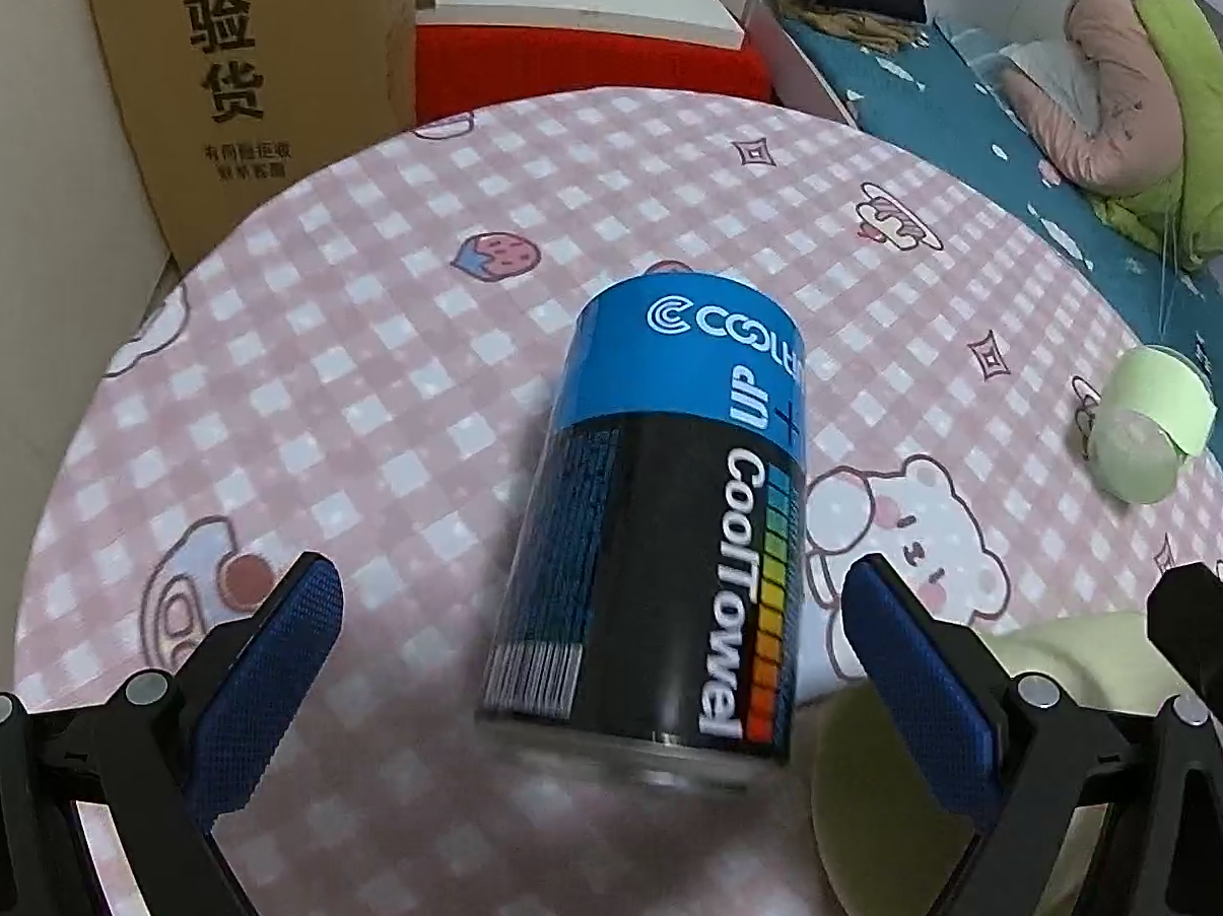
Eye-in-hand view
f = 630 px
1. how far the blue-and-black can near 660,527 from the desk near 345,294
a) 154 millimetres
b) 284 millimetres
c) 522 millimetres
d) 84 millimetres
a
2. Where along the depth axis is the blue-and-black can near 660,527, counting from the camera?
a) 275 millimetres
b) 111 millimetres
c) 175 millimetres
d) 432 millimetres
b
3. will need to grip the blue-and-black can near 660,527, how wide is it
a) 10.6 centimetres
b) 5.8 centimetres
b
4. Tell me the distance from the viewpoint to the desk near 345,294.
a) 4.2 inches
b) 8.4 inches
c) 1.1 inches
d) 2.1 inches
b
